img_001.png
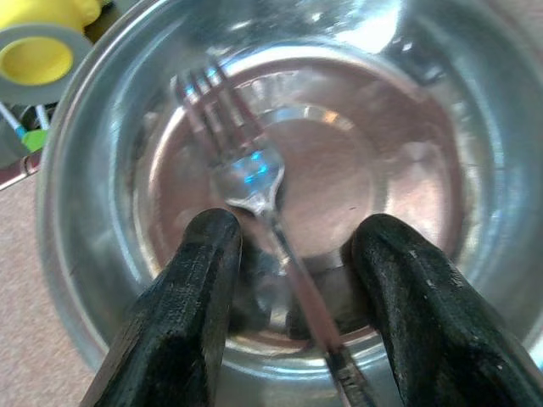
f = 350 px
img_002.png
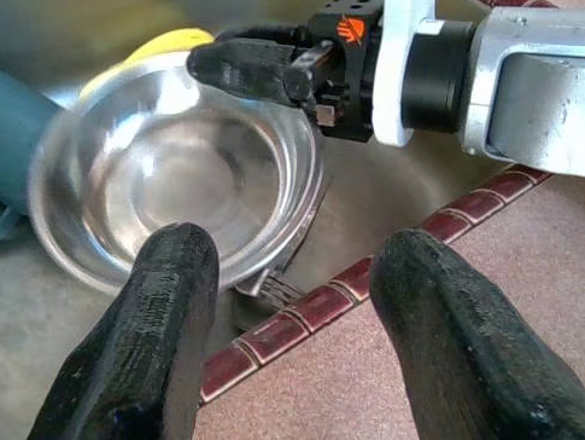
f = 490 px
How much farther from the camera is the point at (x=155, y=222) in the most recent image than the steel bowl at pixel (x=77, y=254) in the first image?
15 cm
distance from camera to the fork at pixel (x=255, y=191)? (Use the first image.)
12 cm
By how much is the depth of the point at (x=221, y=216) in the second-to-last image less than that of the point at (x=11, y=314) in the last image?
20 cm
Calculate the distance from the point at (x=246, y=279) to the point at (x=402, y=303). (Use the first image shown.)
5 cm
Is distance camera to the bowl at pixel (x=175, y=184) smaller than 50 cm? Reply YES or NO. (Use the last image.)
YES
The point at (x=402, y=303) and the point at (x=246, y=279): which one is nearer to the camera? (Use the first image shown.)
the point at (x=402, y=303)
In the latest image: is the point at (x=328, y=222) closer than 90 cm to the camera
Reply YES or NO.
YES
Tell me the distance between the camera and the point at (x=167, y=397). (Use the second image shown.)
6 cm
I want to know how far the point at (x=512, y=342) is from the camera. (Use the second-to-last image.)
6 cm
